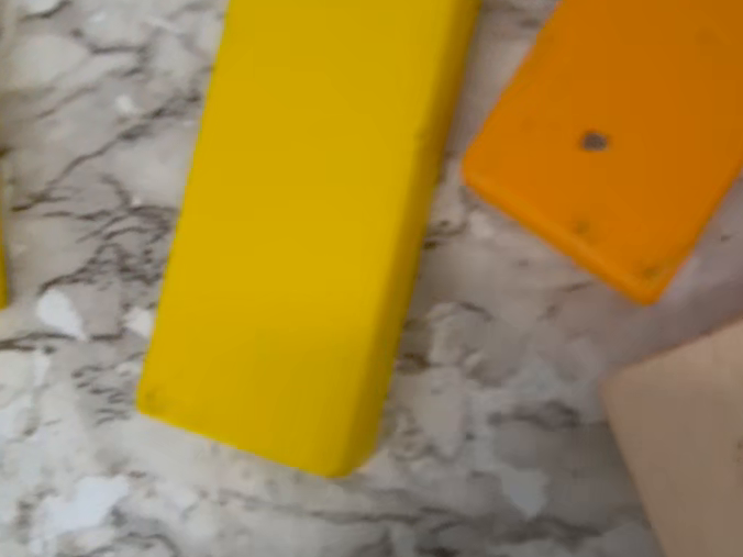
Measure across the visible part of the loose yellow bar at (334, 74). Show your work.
Actual span ≈ 3.2 cm
Opposite edges: (219, 47), (455, 103)
Span in pixels = √((455 - 219)² + (103 - 47)²) = 243 px
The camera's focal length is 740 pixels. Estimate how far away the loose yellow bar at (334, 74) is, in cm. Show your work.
Distance = focal length · actual span / span in pixels = 740 · 3.2 / 243 = 9.7 cm
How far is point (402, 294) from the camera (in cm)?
10.0
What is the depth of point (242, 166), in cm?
9.7
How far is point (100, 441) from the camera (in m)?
0.114
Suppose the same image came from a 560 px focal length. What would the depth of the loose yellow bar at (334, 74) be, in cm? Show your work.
Distance = focal length · actual span / span in pixels = 560 · 3.2 / 243 = 7.4 cm
